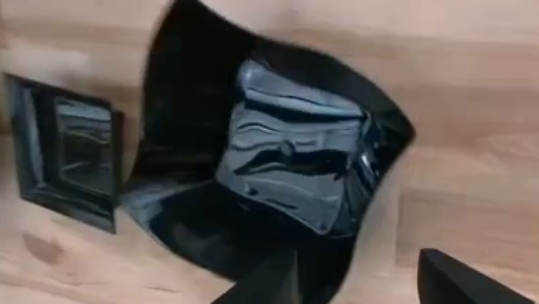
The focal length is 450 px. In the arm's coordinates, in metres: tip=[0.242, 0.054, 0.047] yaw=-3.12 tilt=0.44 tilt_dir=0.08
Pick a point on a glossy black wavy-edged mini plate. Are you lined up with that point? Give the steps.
Glossy black wavy-edged mini plate: at (275, 134)
Where the gripper would land: (421, 185)
Error right in the picture ≈ -0.049 m
Error up in the picture ≈ 0.017 m
Picture right, in the arm's axes = (cos(yaw), sin(yaw)) = (cos(-3.12), sin(-3.12)) = (-1.000, -0.022)
Picture up, in the arm's axes = (-sin(yaw), cos(yaw)) = (0.022, -1.000)
Move = error right * picture right + error up * picture up = -0.049 * (-1.000, -0.022) + 0.017 * (0.022, -1.000) = (0.049, -0.016) m
New position = tip + move = (0.242, 0.054) + (0.049, -0.016) = (0.291, 0.038) m
Length of the move = sqrt(0.049^2 + (-0.016)^2) = 0.052 m
Lined up (within 0.02 m)? 0.052 >= 0.02, so no
